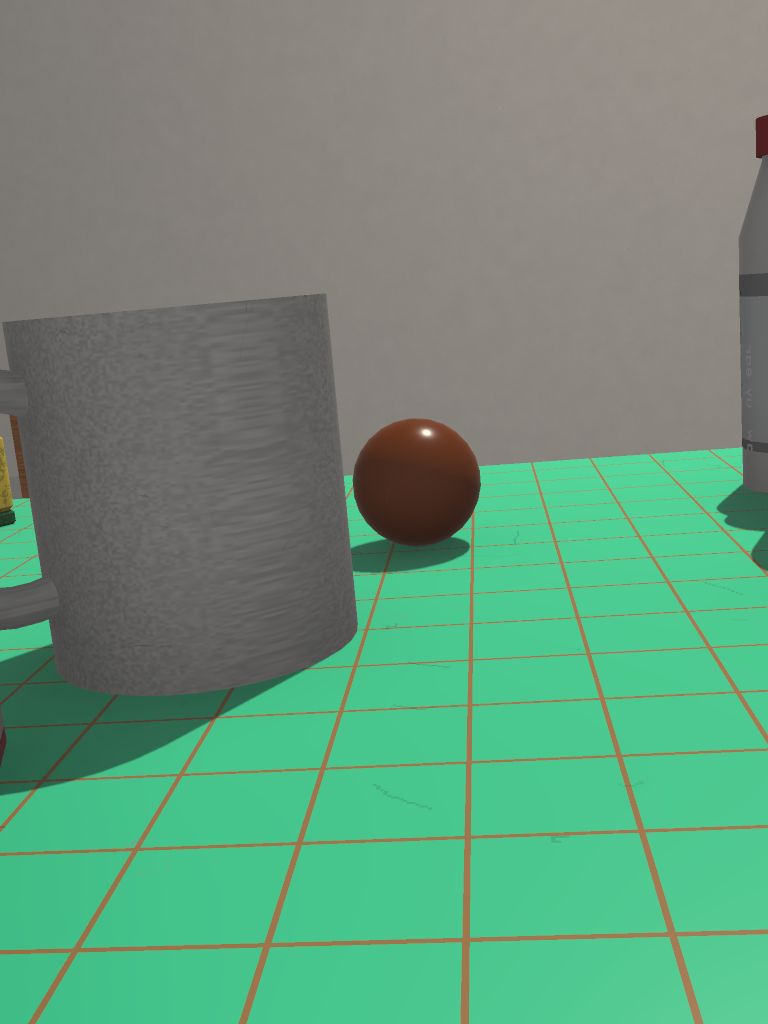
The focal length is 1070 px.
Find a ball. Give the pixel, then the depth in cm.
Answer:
(416, 482), 33.8 cm

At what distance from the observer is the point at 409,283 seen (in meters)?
3.53

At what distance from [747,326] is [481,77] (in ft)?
10.51

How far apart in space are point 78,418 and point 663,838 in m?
0.15

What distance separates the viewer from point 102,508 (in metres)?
0.24

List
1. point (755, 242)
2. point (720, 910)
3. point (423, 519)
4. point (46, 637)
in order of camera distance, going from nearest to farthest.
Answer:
point (720, 910) < point (46, 637) < point (423, 519) < point (755, 242)

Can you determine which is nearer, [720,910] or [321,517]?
[720,910]

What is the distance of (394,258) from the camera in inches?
138.70

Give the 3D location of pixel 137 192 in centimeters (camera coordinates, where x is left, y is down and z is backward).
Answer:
(85.4, -110.7, -371.8)

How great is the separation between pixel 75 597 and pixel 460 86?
3.40 meters

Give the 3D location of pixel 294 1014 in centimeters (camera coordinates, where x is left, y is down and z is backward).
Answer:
(1.1, 6.2, -13.2)

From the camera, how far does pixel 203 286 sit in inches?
146.75

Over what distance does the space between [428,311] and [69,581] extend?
11.024 feet

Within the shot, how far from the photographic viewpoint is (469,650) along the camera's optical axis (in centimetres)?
25.6

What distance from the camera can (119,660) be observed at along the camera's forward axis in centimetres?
24.4

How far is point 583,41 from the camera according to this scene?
3.22m

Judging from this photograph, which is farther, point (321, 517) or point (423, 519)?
point (423, 519)

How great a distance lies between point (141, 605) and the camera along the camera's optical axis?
0.786 ft
